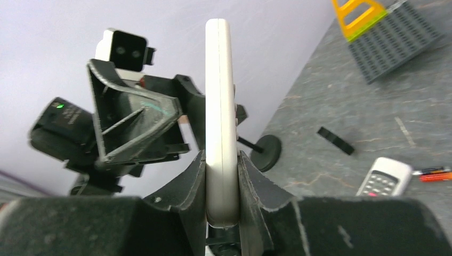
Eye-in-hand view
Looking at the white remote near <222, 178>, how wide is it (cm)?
around 1.7 cm

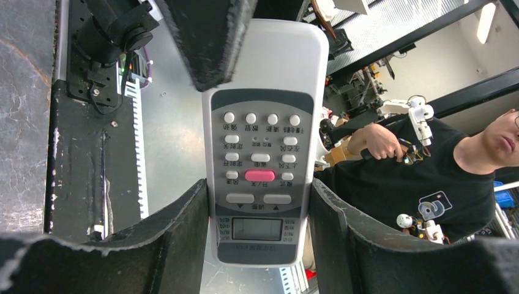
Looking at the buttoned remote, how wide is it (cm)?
around 5.2 cm

